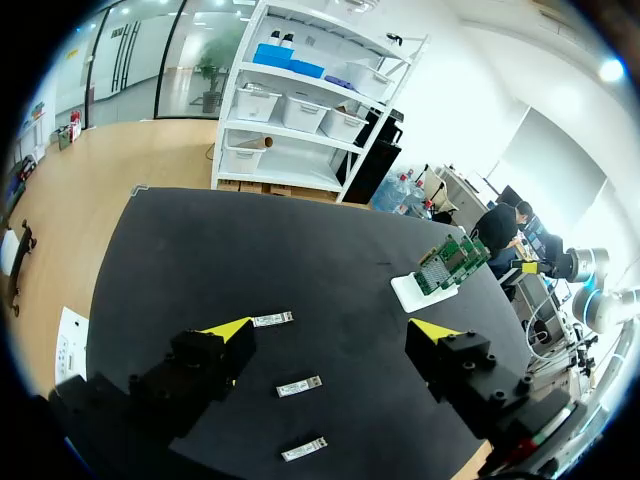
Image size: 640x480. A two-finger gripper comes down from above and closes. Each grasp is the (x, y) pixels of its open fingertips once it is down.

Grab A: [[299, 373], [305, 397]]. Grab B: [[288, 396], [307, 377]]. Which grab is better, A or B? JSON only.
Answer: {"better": "A", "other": "too_narrow"}

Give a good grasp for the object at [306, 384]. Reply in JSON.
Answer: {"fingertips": [[293, 374], [302, 399]]}

